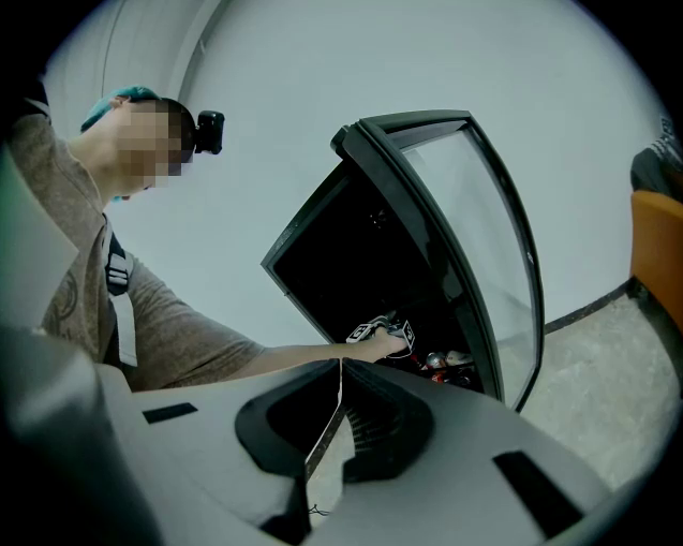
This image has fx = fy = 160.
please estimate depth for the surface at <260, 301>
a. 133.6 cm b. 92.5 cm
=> b. 92.5 cm
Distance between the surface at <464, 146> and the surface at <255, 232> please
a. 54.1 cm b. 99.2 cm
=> b. 99.2 cm
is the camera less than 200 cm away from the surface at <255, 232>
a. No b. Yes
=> b. Yes
